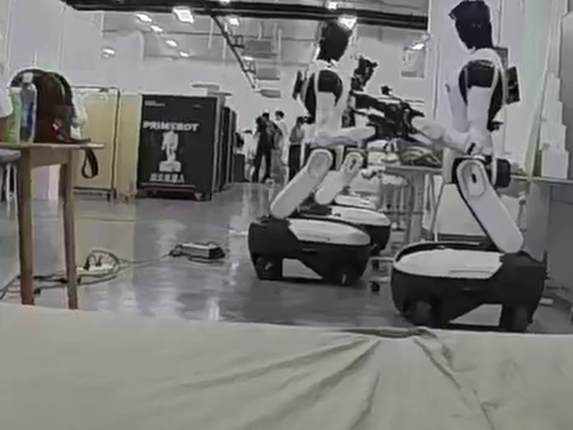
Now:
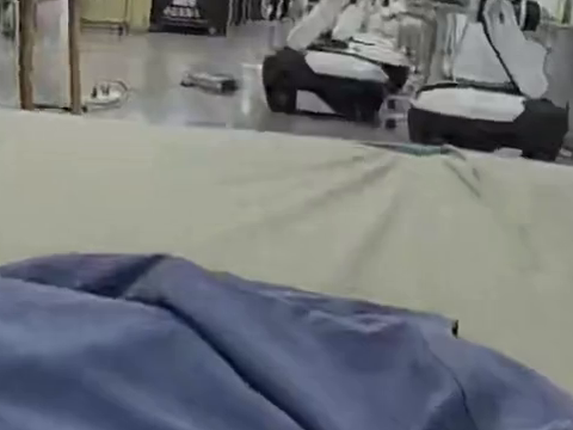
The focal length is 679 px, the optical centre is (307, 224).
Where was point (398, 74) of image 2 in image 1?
[380, 234]
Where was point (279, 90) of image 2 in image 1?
[266, 258]
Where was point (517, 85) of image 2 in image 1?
[493, 241]
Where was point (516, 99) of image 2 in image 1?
[493, 256]
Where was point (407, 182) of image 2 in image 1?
[385, 368]
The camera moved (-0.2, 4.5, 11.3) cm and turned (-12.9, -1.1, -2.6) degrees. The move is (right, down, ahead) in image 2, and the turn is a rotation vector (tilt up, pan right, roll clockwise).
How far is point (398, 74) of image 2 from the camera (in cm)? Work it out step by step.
In image 1: (380, 234)
Lens distortion: small
Corrected for the turn = (380, 234) rotated by (12.9, 1.1, 2.6) degrees = (398, 83)
Shift in y = 83 - 74 = 9 px, too small to triangulate
Estimated depth ≈ 398.8 cm
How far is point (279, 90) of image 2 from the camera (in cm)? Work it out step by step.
In image 1: (266, 258)
Lens distortion: small
Corrected for the turn = (266, 258) rotated by (12.9, 1.1, 2.6) degrees = (281, 102)
Shift in y = 102 - 90 = 12 px
Pixels from centre = 102 - 224 = -122 px
Depth = (focal length · move down - pixels from centre · move ahead) / shift = (679 · 4.5 - (-122) · 11.3) / 12 = (3055.5 - (-1378.6)) / 12 = 4434.1 / 12 = 369.5 cm
